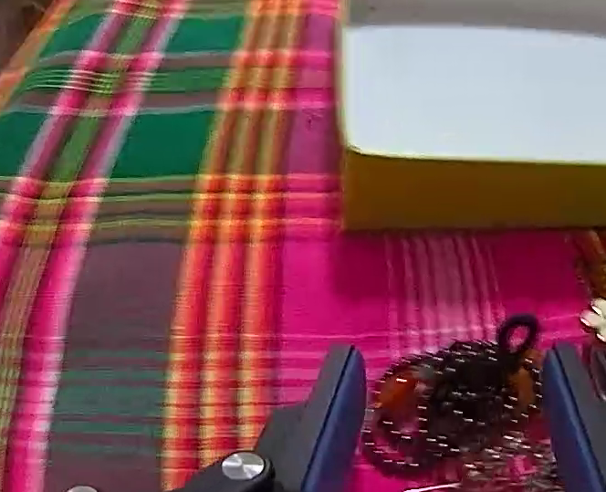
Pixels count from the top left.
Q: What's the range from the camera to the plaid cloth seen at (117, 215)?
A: 7.4 in
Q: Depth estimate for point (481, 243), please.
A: 6.9 in
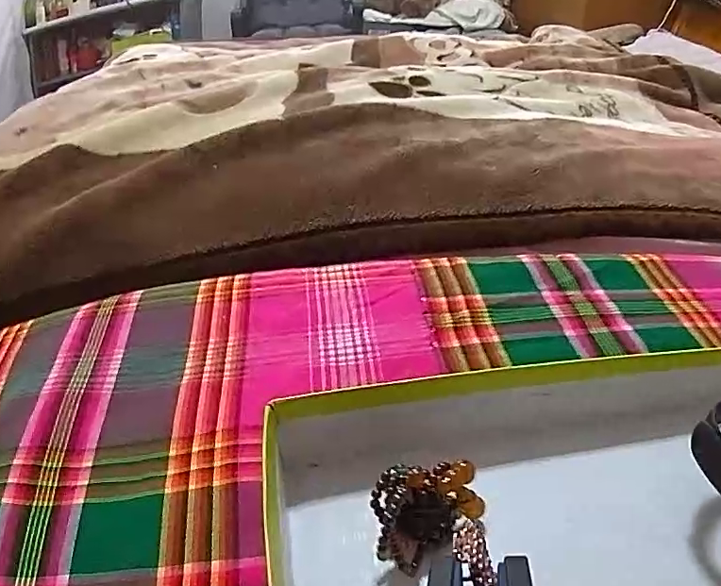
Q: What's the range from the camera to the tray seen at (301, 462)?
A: 8.3 in
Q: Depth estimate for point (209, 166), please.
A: 26.0 in
